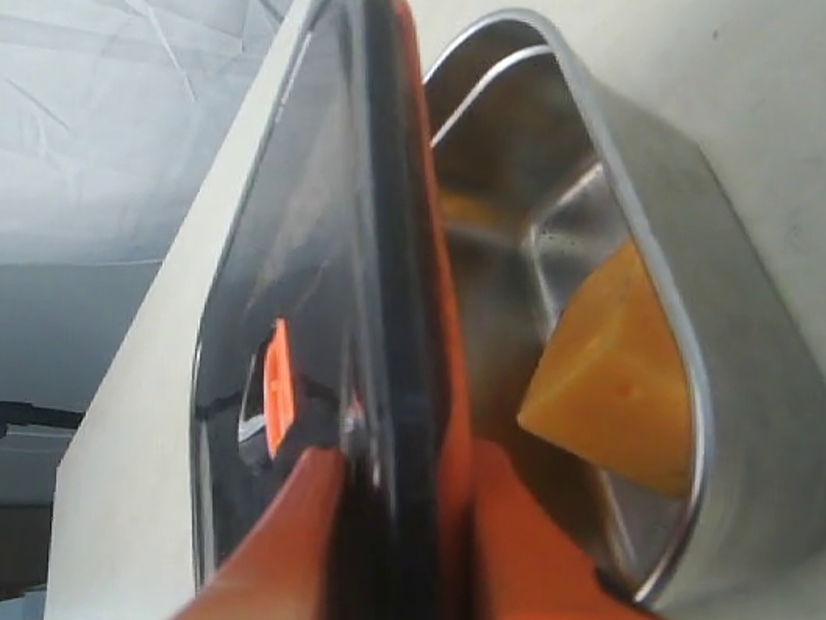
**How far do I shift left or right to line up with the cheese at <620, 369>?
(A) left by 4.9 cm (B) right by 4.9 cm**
B

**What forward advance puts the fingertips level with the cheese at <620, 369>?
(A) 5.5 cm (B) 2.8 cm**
A

